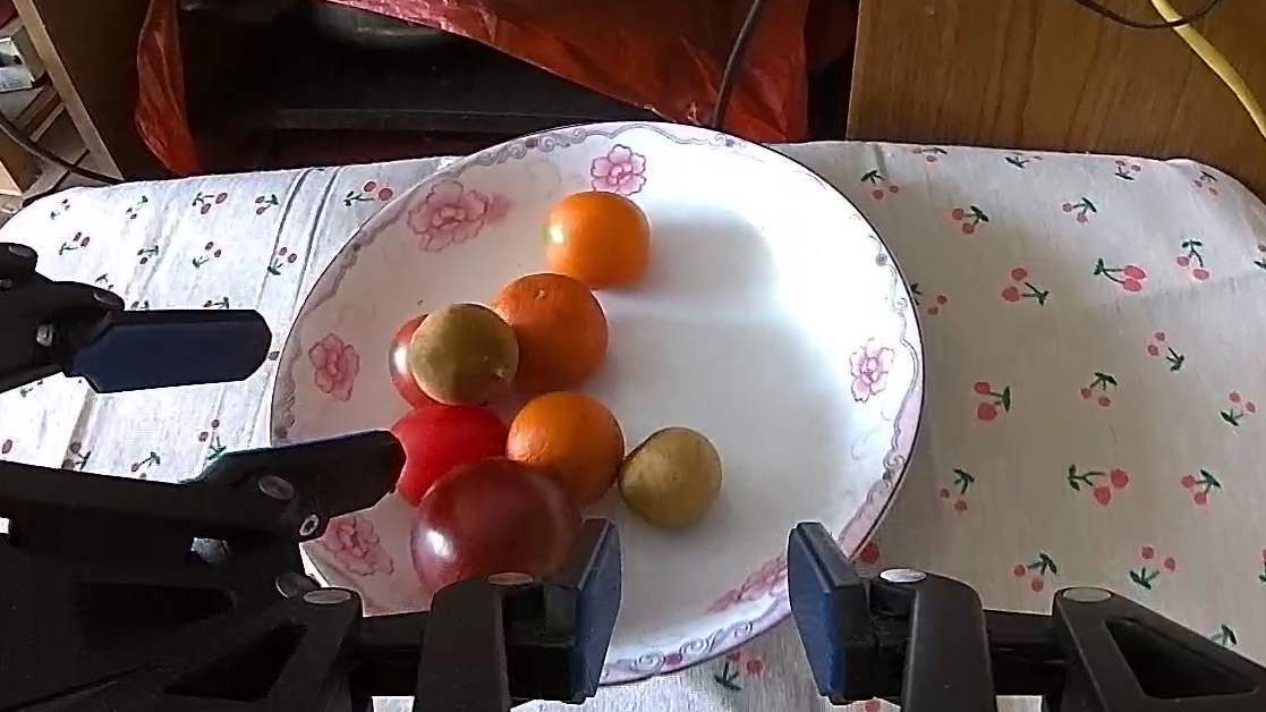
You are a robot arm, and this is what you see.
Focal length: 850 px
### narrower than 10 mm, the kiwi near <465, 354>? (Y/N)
N

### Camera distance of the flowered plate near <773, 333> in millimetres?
251

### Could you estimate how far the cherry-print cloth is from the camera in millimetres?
233

